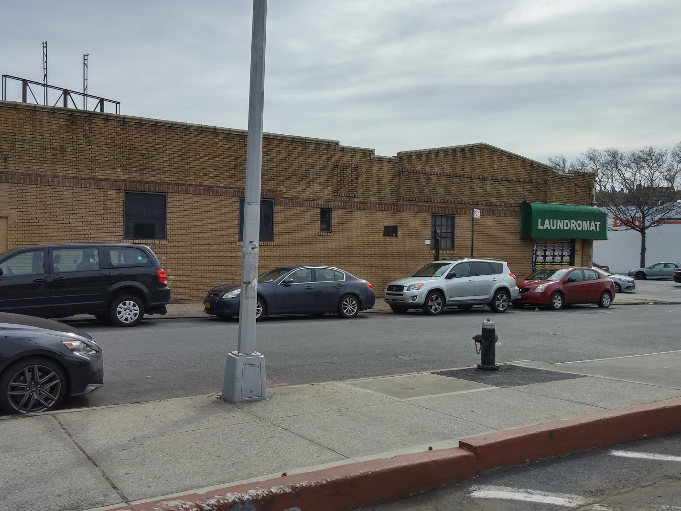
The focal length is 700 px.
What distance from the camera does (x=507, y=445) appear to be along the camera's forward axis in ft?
19.4

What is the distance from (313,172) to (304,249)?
253 cm

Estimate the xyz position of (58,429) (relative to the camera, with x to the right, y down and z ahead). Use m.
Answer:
(-2.56, 1.58, 6.35)

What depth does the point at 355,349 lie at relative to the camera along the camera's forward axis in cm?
1241

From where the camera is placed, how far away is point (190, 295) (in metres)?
20.8

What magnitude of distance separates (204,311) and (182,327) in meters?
3.44

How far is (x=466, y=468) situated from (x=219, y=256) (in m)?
16.4

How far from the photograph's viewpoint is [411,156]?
25.1m

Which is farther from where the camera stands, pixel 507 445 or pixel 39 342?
pixel 39 342

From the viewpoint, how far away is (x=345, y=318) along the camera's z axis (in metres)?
18.1

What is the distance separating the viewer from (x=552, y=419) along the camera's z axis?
693cm

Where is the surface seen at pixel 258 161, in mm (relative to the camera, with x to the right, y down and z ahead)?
(-892, -1021, 7588)

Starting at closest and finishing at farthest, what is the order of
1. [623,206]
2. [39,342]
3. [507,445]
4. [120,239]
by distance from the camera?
[507,445]
[39,342]
[120,239]
[623,206]

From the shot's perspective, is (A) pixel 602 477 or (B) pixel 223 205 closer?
(A) pixel 602 477

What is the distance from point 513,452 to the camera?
595 cm

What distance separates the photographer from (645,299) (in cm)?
2801

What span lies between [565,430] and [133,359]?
677 cm

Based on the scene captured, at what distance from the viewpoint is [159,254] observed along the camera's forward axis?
20338 mm

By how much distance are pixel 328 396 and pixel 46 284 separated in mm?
8167

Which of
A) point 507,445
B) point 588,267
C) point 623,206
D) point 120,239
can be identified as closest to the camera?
point 507,445

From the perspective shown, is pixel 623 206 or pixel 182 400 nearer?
pixel 182 400

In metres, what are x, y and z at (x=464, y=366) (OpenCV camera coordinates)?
(1.91, 1.71, 10.76)

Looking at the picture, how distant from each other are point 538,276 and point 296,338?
12361mm
